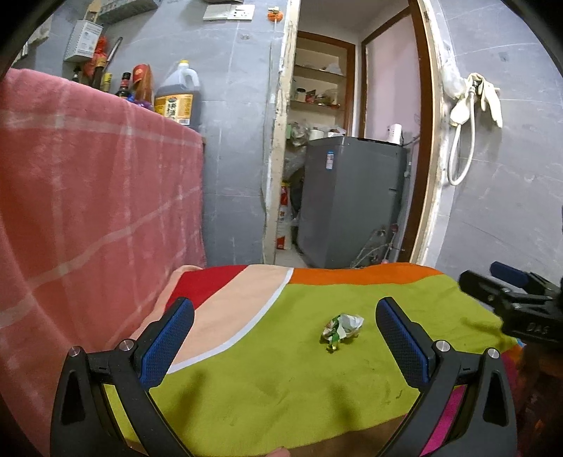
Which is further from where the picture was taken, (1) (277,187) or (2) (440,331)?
(1) (277,187)

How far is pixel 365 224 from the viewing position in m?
1.173

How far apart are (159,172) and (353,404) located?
35.7 cm

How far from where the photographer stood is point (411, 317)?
0.774 feet

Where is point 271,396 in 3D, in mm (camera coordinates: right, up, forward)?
(-9, -122, 132)

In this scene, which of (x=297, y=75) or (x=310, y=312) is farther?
(x=297, y=75)

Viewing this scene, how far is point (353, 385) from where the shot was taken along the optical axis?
0.146m

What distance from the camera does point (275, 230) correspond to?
28.38 inches

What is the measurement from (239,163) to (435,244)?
930 mm

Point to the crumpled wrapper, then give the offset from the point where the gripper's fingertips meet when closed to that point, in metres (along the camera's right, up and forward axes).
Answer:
(342, 325), offset (0.060, -0.055, 0.069)

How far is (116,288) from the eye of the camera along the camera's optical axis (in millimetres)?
173

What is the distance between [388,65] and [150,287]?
1.914m

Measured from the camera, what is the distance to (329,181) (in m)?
1.128

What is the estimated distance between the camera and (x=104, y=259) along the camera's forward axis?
0.151 metres

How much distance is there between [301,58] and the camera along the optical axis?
1.572 m

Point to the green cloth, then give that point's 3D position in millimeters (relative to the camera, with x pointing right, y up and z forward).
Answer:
(282, 380), at (-1, -119, 150)

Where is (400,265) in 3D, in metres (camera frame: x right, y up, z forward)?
(0.230, -0.056, 0.374)

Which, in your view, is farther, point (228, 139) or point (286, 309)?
point (228, 139)

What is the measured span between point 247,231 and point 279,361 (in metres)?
0.552
